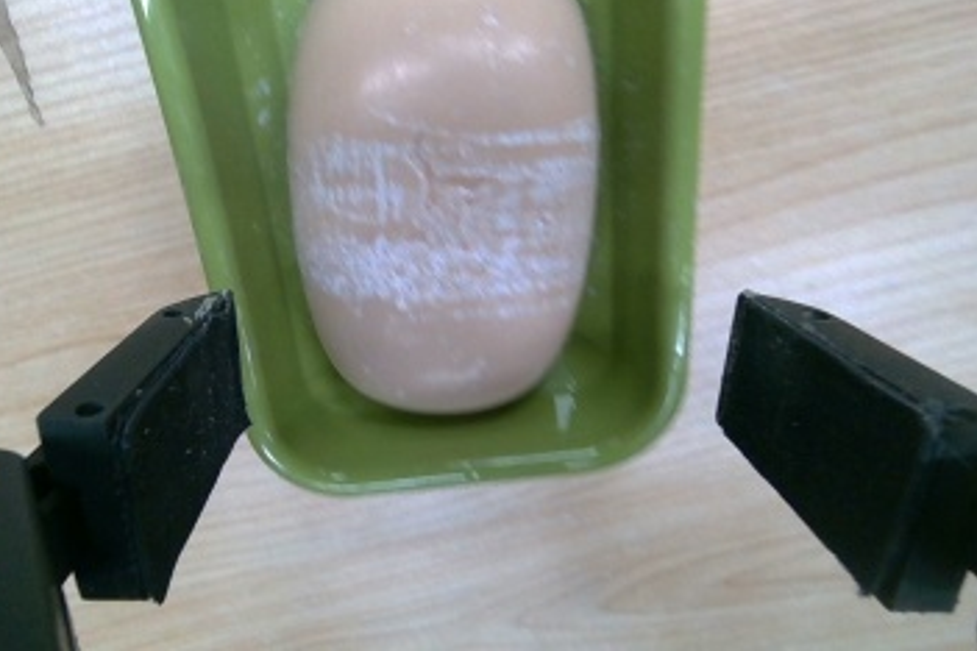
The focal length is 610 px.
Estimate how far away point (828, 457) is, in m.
0.079
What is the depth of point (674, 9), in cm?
9.6
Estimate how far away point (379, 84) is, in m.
0.099
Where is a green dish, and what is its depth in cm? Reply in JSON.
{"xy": [343, 446], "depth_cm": 13.2}
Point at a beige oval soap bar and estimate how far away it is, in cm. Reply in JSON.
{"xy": [443, 101], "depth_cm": 9.9}
